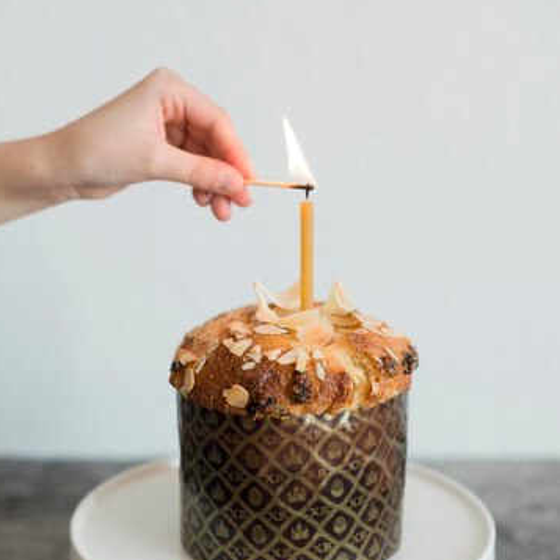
For the yellow candle near (306, 254), the width is 7 mm.
The longest measurement of the golden baked crust near (292, 361) is around 141 mm.
